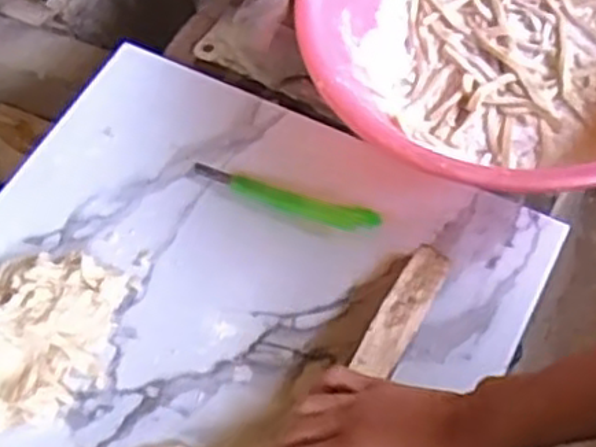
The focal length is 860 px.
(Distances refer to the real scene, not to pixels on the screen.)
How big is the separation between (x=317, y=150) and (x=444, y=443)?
1.092 feet

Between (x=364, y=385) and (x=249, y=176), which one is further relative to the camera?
(x=249, y=176)

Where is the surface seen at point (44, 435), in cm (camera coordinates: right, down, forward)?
(-20.1, 16.7, 74.0)

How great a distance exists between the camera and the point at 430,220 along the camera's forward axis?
2.498ft

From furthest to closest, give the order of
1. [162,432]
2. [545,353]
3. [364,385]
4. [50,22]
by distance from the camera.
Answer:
1. [545,353]
2. [50,22]
3. [162,432]
4. [364,385]

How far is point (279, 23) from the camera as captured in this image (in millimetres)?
910

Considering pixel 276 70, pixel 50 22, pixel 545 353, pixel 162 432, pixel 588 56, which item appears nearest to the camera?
pixel 162 432

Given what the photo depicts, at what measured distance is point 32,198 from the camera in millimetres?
854

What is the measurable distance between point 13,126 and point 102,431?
748mm

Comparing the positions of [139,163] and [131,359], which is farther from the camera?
[139,163]

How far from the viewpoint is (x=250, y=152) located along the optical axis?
83.5 cm

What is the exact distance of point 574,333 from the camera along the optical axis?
1.59 m

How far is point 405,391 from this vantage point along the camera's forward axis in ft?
2.05

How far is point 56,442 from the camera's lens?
73.9 centimetres

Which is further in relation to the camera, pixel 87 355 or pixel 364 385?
pixel 87 355

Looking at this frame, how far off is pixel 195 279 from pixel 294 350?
11.5cm

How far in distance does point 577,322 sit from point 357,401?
1.09m

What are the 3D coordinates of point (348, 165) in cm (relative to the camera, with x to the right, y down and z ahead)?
(4.8, -5.5, 79.6)

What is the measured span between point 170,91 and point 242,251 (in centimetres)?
20.3

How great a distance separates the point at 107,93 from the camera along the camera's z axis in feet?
2.94

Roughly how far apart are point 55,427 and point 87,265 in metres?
0.13

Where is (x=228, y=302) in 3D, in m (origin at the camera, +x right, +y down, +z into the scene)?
(-0.058, 0.066, 0.766)

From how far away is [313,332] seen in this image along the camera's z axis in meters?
0.74
